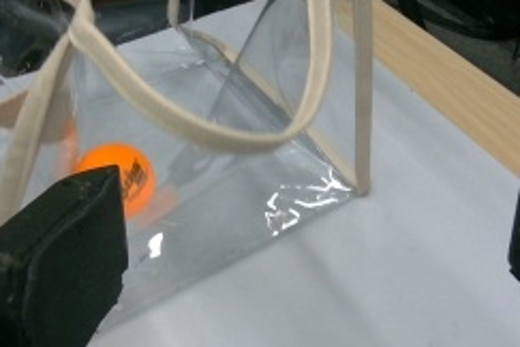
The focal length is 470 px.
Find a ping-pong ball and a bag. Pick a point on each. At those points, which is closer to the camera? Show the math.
Ping-pong ball: pixel (140, 183), depth ≈ 22.9 cm
Bag: pixel (178, 84), depth ≈ 42.2 cm
Comparison: 22.9 < 42.2
Closer: ping-pong ball
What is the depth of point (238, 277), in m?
0.300
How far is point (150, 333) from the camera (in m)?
0.276
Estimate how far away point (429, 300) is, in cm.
28.9
